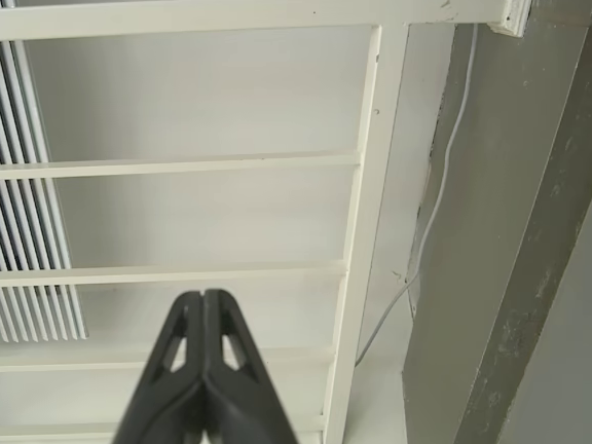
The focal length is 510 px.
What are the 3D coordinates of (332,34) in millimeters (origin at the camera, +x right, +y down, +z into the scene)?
(59, -328, 947)

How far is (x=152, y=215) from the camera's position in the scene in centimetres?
103.8

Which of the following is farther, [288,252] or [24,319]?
[288,252]

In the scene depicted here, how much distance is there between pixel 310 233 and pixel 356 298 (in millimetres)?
252

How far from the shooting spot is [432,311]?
1002 millimetres

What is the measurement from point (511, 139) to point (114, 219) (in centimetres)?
72.3

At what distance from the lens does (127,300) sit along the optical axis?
1.10m

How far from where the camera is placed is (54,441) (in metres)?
0.96

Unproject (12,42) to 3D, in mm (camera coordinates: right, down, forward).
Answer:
(-409, -266, 687)

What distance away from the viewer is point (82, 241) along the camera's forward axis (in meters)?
1.03

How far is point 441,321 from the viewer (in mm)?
958

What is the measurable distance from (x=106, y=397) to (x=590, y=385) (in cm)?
85.1

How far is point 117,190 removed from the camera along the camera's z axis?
39.35 inches

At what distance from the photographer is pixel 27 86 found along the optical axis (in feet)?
2.33

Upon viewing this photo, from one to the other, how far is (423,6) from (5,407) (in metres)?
1.06

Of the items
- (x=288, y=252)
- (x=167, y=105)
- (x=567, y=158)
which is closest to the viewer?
(x=567, y=158)

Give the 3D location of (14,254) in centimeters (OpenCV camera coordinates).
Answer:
(-49.1, 5.5, 80.9)

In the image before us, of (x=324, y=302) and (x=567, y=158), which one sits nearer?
(x=567, y=158)

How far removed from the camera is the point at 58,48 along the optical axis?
0.86m

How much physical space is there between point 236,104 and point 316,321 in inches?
20.17

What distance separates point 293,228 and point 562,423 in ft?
1.88

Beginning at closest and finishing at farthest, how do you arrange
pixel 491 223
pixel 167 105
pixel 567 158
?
pixel 567 158 → pixel 491 223 → pixel 167 105
